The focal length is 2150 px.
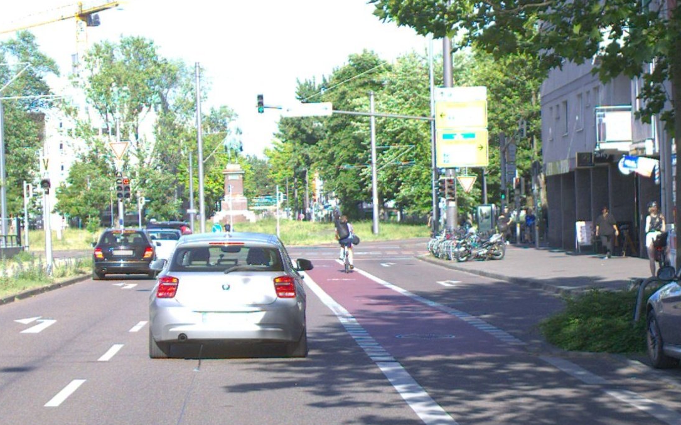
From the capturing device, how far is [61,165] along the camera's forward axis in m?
54.9

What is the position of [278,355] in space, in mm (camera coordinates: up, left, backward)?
(-1613, 701, -24410)

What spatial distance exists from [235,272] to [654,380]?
15.7 feet

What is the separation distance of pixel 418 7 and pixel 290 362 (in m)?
4.87

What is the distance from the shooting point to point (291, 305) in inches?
905

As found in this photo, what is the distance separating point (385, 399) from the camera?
18566 millimetres

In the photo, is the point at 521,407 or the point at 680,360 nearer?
the point at 521,407

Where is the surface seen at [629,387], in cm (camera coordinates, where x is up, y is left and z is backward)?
(-163, -270, -2013)

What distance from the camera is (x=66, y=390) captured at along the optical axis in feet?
62.3

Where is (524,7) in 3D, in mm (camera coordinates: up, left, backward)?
(2572, -2316, -27229)

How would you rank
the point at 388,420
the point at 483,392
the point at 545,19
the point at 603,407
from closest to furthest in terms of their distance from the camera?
the point at 388,420
the point at 603,407
the point at 483,392
the point at 545,19

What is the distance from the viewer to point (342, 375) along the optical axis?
21354 millimetres

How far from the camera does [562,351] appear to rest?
24860 mm

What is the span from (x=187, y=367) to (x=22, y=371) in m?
1.74

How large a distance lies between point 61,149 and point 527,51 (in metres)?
27.7

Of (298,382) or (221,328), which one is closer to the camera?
(298,382)

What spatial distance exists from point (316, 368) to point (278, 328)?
28.1 inches

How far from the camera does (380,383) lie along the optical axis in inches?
793

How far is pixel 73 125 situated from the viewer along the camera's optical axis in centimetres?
5485

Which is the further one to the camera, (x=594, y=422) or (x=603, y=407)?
(x=603, y=407)

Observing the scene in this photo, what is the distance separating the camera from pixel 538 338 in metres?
27.6

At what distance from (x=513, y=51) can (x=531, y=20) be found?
2694 mm

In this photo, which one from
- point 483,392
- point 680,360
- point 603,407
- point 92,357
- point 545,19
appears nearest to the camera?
point 603,407
